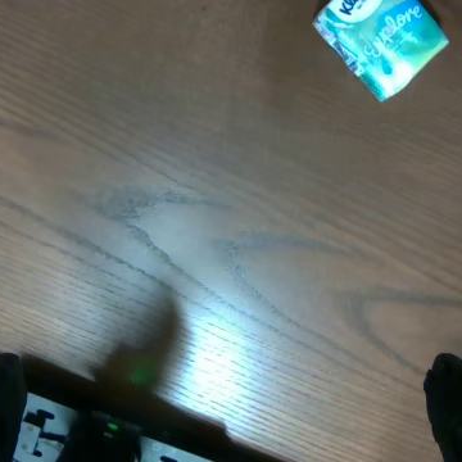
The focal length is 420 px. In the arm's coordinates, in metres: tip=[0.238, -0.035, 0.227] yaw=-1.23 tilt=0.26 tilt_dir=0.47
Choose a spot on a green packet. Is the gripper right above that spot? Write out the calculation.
Green packet: pixel (385, 36)
Where the gripper would land: (229, 214)
Gap right in the picture ~ 0.099 m
Gap up in the picture ~ 0.125 m
Picture right, in the arm's axes = (cos(yaw), sin(yaw)) = (cos(-1.23), sin(-1.23)) = (0.334, -0.942)
Picture up, in the arm's axes = (-sin(yaw), cos(yaw)) = (0.942, 0.334)
Move = gap right * picture right + gap up * picture up = 0.099 * (0.334, -0.942) + 0.125 * (0.942, 0.334) = (0.151, -0.052) m
New position = tip + move = (0.238, -0.035) + (0.151, -0.052) = (0.389, -0.087) m
Length of the move = sqrt(0.151**2 + (-0.052)**2) = 0.160 m
Lined up (within 0.02 m)? 0.160 >= 0.02, so no
